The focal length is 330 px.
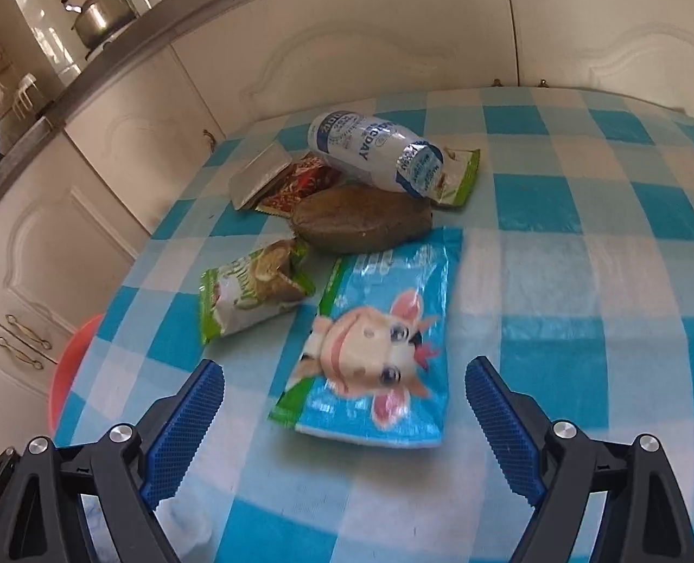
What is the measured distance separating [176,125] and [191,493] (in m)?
0.502

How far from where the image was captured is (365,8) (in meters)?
0.253

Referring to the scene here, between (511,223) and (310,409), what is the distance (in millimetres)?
154

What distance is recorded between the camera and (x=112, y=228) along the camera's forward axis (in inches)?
25.64

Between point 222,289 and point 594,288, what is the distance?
0.693ft

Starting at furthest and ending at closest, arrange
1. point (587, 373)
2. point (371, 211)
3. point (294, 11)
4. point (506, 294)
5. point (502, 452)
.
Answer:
point (294, 11) > point (371, 211) > point (506, 294) > point (587, 373) > point (502, 452)

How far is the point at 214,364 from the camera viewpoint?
4.10 inches

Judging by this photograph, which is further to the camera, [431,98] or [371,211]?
[431,98]

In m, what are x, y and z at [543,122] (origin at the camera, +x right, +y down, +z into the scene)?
(0.173, -0.139, 0.232)

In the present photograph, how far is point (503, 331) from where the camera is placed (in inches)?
5.81

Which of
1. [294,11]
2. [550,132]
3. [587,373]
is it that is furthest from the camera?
[294,11]

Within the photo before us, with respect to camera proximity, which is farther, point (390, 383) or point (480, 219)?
point (480, 219)

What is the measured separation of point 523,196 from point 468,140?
0.080 m

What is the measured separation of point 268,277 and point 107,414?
0.552 ft

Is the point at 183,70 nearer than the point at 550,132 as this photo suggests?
No

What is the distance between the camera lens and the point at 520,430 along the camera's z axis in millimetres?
72

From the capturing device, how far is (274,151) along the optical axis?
278mm

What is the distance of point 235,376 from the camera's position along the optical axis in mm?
177

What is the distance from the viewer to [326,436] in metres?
0.131

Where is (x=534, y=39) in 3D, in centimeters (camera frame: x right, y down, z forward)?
(18.8, -24.0, 22.7)

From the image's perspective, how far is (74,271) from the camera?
1.843 feet

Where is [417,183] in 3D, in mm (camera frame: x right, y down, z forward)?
(38, -53, 171)

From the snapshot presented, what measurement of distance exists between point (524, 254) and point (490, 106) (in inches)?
7.25
